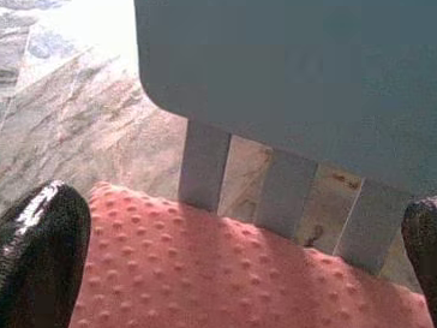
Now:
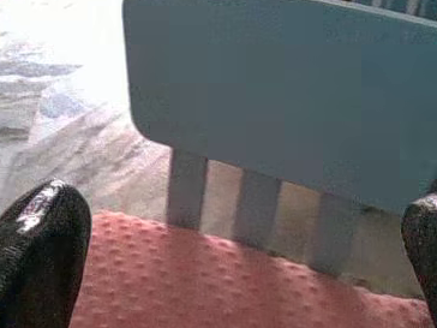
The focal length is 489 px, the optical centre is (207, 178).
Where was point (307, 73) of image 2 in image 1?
[365, 41]
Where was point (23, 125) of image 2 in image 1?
[11, 66]
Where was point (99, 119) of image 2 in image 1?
[93, 61]
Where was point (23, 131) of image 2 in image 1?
[11, 73]
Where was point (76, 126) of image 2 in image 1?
[69, 69]
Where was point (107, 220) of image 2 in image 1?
[111, 198]
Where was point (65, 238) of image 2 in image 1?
on the gripper
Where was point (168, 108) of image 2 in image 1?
[185, 74]
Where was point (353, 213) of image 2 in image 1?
[401, 205]
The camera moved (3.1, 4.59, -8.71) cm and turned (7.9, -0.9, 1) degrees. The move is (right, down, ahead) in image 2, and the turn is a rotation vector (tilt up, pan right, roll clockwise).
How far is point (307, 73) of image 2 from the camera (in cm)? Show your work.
Match in image 1: (365, 41)
Lens distortion: small
Corrected for the turn = (365, 41) rotated by (-7.9, 0.9, -1) degrees = (367, 108)
Parallax in x = 367 - 307 = 60 px
Pixels from centre = 367 - 207 = 160 px
Depth = (focal length * move right - pixels from centre * move ahead) / parallax = (489 * 3.1 - 160 * (-8.71)) / 60 = (1515.9 - (-1393.6)) / 60 = 2909.5 / 60 = 48.5 cm
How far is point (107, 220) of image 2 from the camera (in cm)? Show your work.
Match in image 1: (111, 198)
Lens distortion: small
Corrected for the turn = (111, 198) rotated by (-7.9, 0.9, -1) degrees = (118, 268)
Parallax in y = 268 - 220 = 48 px
Pixels from centre = 268 - 178 = 90 px
Depth = (focal length * move down - pixels from centre * move ahead) / parallax = (489 * 4.59 - 90 * (-8.71)) / 48 = (2244.51 - (-783.9)) / 48 = 3028.41 / 48 = 63.1 cm
